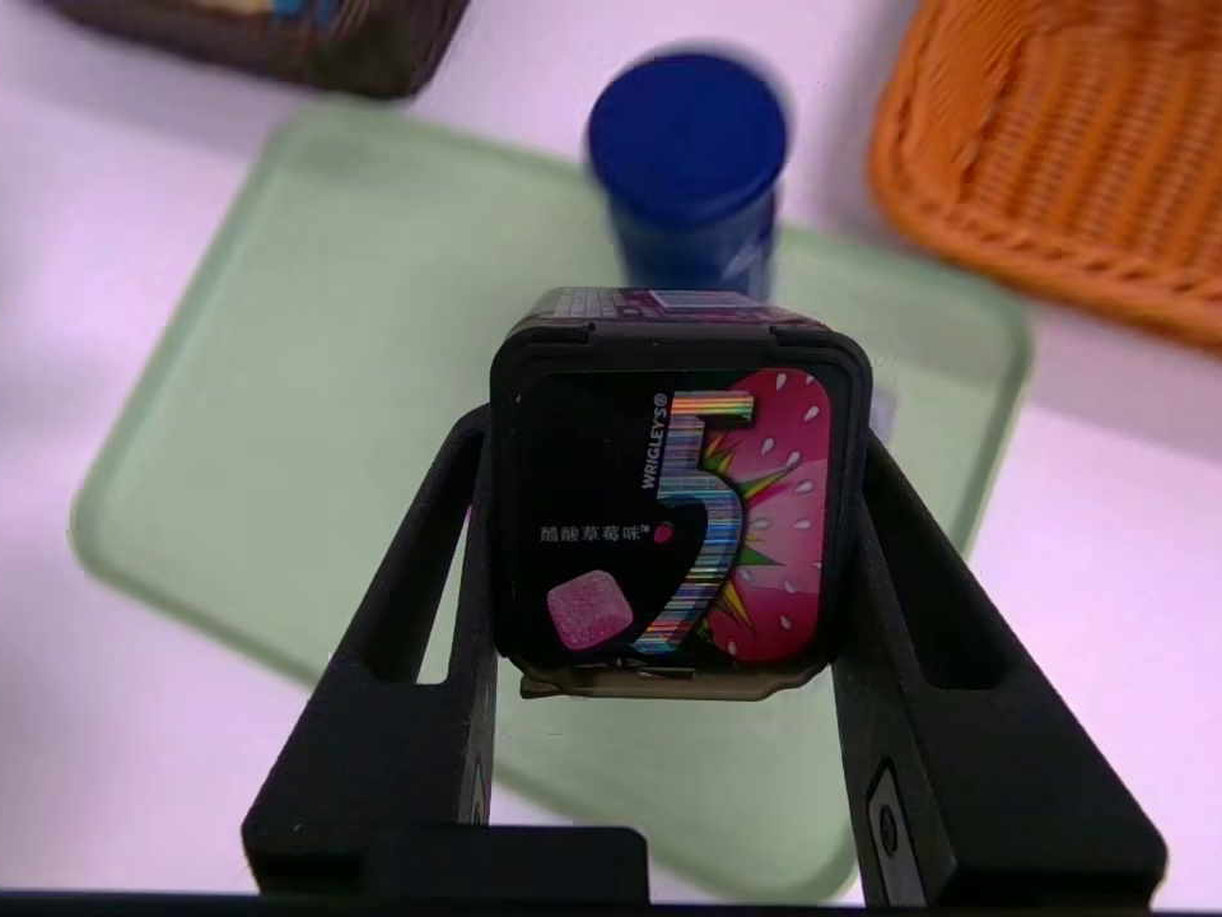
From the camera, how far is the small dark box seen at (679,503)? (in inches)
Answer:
4.0 in
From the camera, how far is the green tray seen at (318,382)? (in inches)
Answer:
15.7 in
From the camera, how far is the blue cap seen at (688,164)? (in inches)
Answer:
7.6 in
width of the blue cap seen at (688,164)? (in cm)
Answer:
4.6 cm
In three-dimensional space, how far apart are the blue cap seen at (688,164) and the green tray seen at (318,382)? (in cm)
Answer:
25.6 cm
